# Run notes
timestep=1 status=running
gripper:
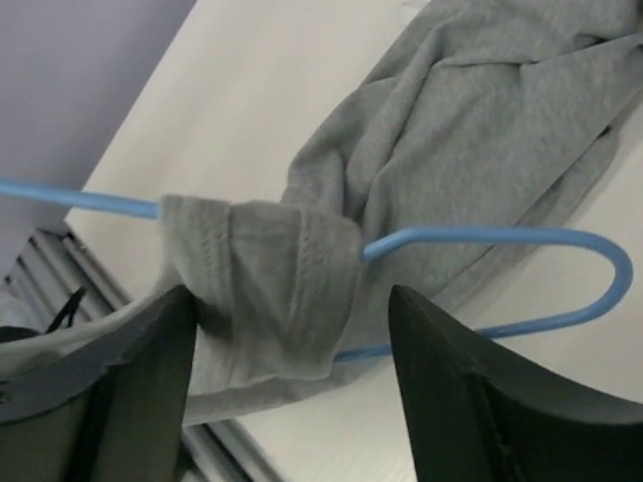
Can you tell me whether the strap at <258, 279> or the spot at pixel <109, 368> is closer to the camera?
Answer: the spot at pixel <109, 368>
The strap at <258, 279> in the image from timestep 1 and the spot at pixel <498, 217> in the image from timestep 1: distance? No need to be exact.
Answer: 24 cm
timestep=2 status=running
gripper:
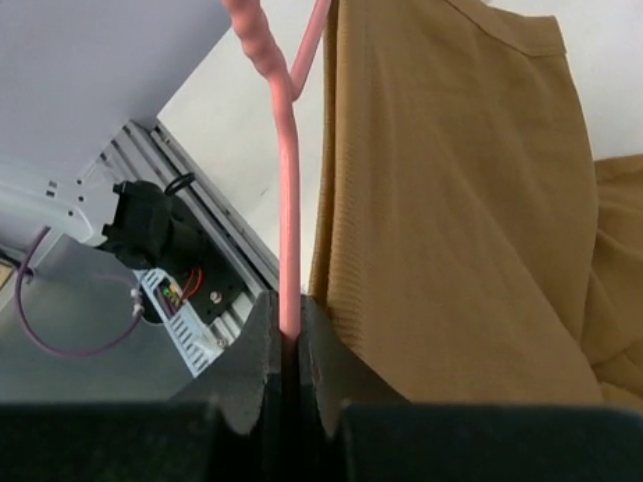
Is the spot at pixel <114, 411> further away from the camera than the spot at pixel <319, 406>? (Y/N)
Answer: N
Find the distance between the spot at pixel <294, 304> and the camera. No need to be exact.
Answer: 12 cm
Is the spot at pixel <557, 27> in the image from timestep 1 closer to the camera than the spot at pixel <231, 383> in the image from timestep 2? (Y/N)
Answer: N
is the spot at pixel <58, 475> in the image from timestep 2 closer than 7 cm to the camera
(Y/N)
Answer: Y
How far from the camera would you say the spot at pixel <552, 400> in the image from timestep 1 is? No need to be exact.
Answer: 8 cm
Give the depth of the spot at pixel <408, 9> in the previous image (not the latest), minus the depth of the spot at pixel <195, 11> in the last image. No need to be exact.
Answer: -41 cm
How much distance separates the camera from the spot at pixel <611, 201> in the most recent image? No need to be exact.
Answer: 47 cm
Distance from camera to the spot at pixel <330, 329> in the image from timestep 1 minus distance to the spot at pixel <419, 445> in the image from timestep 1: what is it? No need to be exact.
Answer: 3 cm
